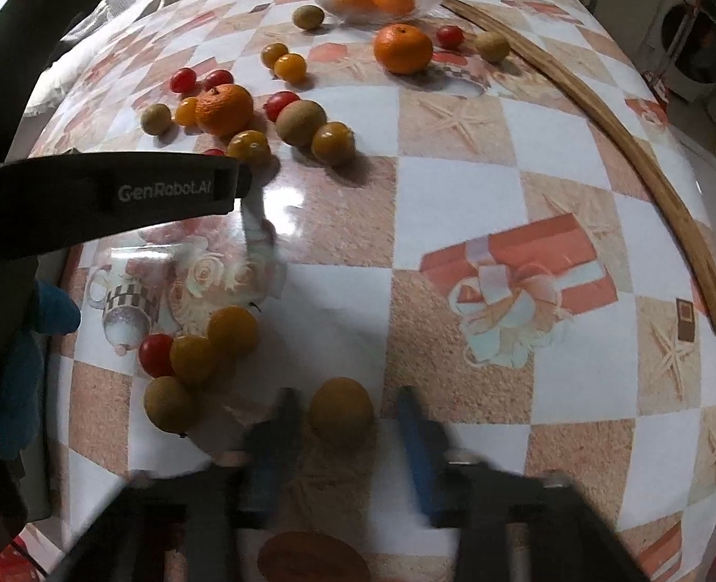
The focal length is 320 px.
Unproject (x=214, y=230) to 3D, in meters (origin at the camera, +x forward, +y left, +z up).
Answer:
(0.156, 0.075, 0.033)

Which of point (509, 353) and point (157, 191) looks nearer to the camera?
point (157, 191)

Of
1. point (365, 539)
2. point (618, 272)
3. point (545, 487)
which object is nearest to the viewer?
point (545, 487)

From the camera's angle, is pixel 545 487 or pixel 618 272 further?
pixel 618 272

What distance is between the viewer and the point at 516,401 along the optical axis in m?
0.118

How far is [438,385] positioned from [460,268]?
0.051 metres

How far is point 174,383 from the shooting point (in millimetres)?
118

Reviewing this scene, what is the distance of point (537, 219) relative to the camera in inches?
5.52

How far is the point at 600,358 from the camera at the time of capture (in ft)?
0.387

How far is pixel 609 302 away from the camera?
0.124 meters

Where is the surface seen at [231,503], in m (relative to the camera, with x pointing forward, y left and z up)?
(0.058, 0.029, -0.048)

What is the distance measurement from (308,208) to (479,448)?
0.440 ft

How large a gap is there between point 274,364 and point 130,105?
29.5cm

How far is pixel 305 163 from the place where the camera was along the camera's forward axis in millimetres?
162

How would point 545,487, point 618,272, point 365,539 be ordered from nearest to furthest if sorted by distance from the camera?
point 545,487 < point 365,539 < point 618,272

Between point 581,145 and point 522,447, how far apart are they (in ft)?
0.584

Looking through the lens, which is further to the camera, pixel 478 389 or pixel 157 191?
pixel 478 389

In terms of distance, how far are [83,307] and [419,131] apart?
9.24 inches

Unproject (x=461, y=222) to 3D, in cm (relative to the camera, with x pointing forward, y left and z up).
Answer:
(14.3, -4.8, 3.2)

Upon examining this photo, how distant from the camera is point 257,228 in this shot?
0.503ft

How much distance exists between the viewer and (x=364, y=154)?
0.525 feet

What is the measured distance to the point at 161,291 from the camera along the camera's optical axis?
0.150 meters
